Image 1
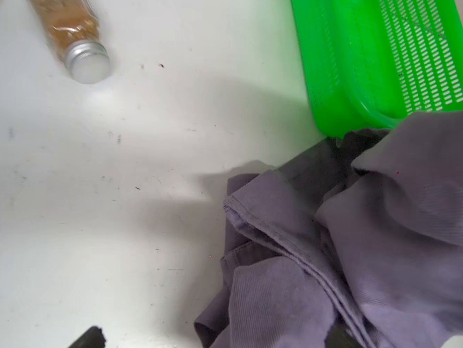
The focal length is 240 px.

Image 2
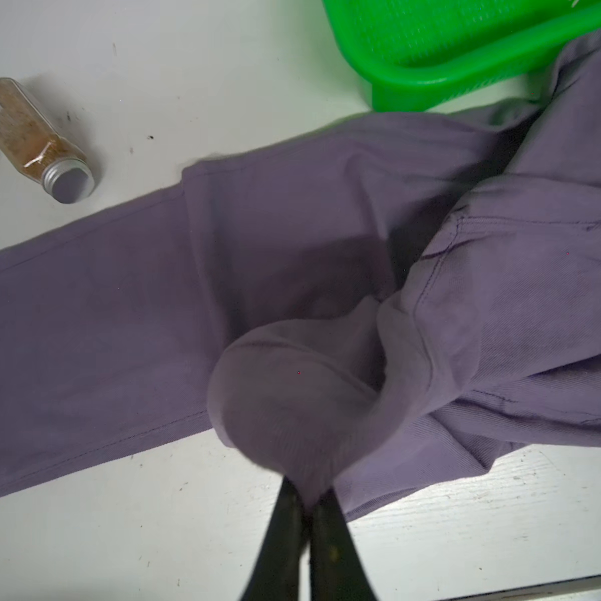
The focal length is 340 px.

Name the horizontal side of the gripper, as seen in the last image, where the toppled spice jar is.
Left.
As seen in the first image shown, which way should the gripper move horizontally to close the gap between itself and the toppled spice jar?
Left.
